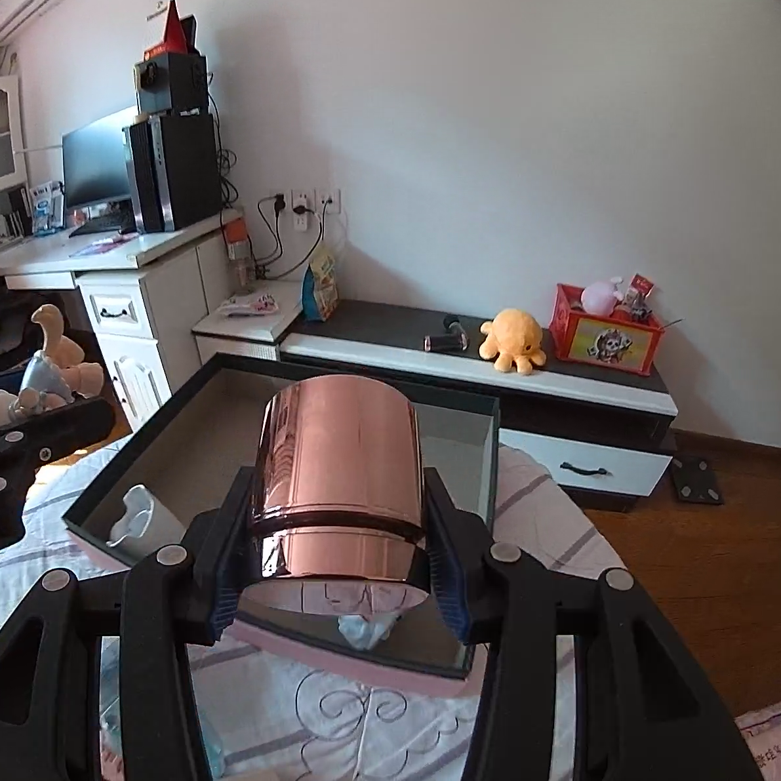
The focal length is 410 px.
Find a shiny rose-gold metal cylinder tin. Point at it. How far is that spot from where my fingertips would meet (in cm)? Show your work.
Where the fingertips would meet: at (338, 489), depth ≈ 12.9 cm
Shiny rose-gold metal cylinder tin: at (336, 501), depth ≈ 8.6 cm
Ahead = object depth − fingertip depth = 8.6 − 12.9 = -4.3 cm
Right of the fingertips ≈ -0.1 cm
Down from the fingertips ≈ -0.9 cm
Straight-line distance = √(ahead² + right² + down²) = √((-4.3)² + (-0.1)² + (-0.9)²) = 4.4 cm
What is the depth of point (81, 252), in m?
1.075
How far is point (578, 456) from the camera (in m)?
0.977
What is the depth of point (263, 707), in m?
0.179
